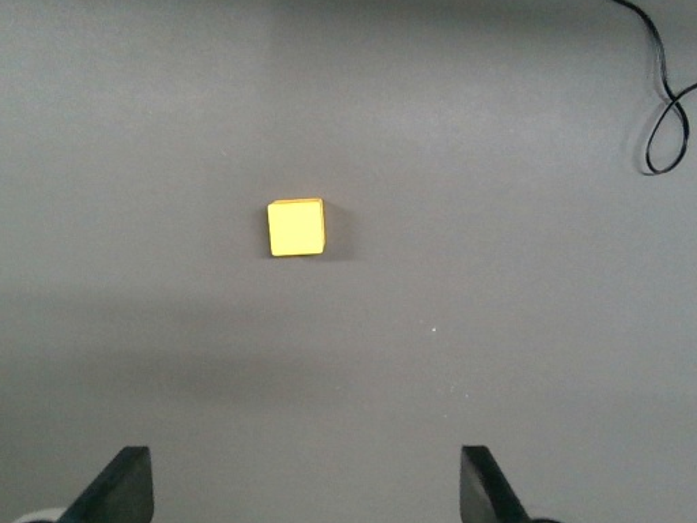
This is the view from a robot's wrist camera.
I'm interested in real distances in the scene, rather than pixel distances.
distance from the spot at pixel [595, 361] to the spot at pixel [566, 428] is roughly 3 in
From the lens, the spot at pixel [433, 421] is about 23 in away.
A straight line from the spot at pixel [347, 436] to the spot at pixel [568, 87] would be 17 in long.
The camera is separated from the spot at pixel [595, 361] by 23 in.
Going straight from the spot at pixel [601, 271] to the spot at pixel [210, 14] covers 19 in.
